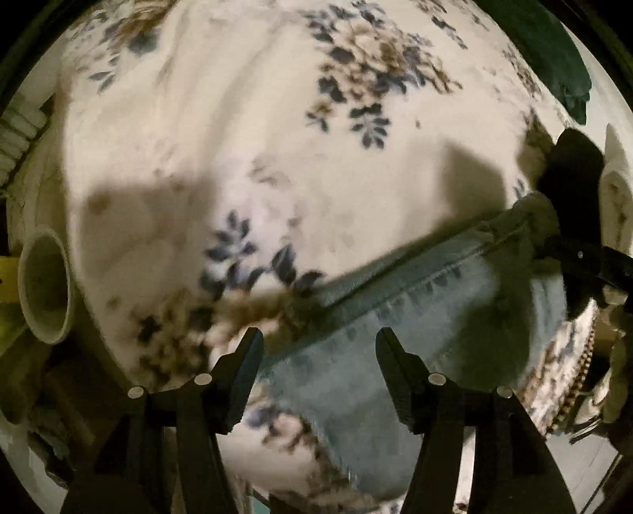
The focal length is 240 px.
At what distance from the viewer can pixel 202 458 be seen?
40 mm

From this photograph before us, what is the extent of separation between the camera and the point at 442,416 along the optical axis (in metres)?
0.05

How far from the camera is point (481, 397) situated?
0.204 ft

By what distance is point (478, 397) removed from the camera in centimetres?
6.3

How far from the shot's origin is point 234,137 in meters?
0.17

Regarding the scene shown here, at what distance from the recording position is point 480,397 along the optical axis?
0.06 m
